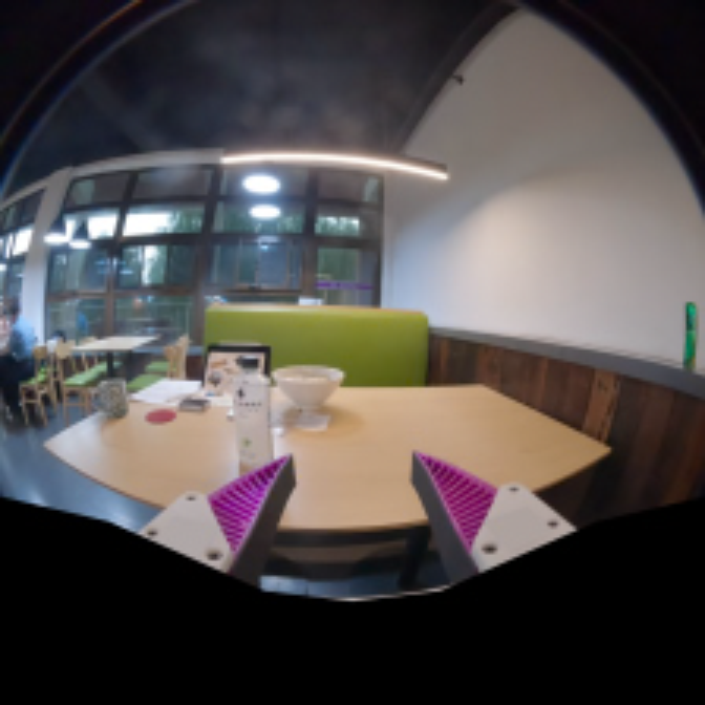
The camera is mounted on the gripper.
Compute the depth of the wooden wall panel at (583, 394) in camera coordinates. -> 0.555 metres
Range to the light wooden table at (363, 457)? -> 0.505 metres
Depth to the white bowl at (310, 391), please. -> 0.689 metres
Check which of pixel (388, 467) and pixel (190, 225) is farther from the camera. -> Pixel (190, 225)
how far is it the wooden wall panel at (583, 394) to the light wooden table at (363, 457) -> 0.634 metres
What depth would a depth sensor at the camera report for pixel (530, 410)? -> 0.746 metres
